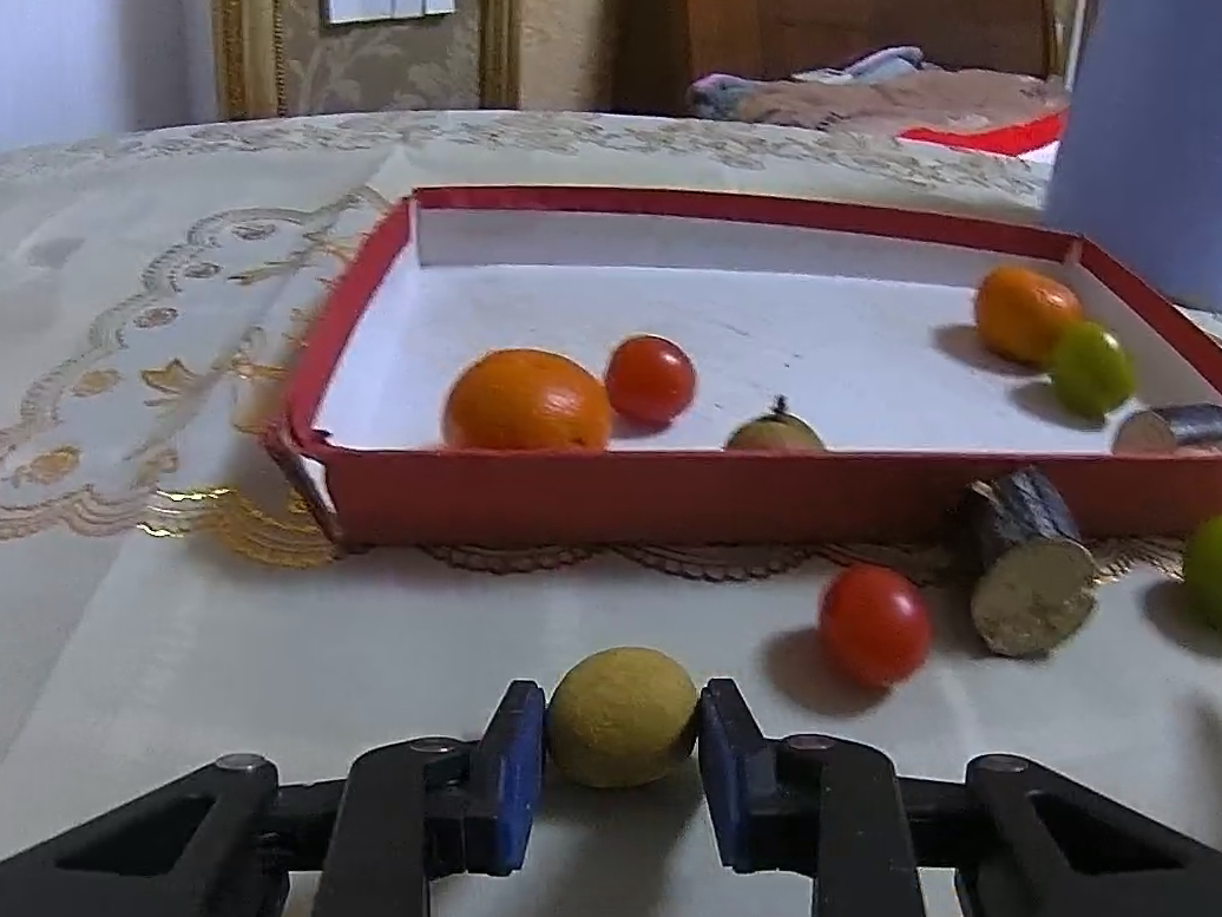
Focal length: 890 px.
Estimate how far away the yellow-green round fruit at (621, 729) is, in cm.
15.3
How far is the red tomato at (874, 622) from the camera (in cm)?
19.7
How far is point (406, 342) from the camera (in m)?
0.305
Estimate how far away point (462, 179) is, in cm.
47.4
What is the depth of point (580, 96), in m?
1.210
